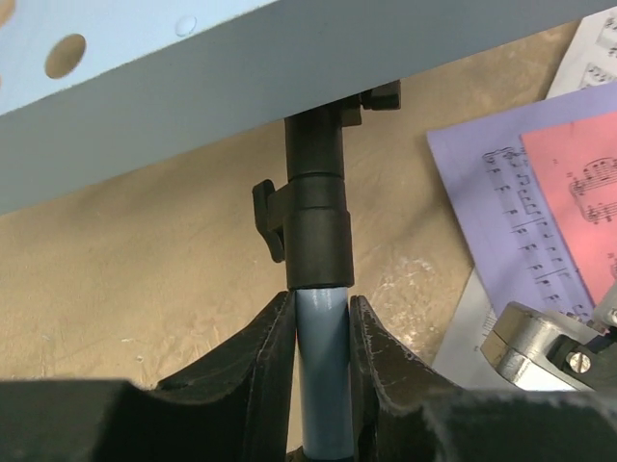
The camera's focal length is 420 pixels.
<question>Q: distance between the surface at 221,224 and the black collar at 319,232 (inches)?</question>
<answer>Just about 5.5 in.</answer>
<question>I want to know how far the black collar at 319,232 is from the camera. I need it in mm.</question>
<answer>It's 127 mm away.</answer>
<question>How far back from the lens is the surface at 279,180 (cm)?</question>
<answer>It's 26.1 cm away.</answer>
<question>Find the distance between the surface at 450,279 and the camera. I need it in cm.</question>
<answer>The depth is 23.5 cm.</answer>
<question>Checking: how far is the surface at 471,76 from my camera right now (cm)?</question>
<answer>It's roughly 27.4 cm from the lens.</answer>
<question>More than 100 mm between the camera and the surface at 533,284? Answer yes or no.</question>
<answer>Yes</answer>
